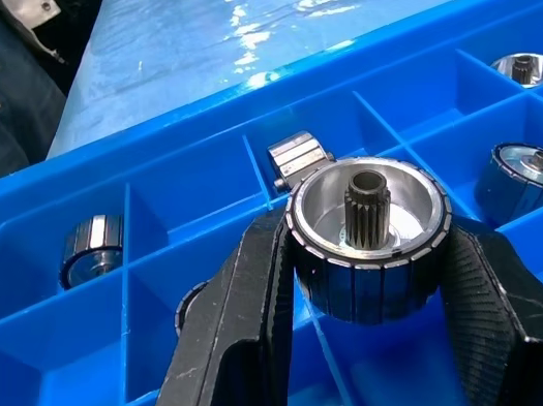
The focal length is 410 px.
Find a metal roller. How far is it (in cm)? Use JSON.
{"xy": [366, 227], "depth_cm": 8.1}
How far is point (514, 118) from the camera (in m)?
0.16
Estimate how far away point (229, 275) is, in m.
0.07
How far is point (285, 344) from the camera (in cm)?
7.0
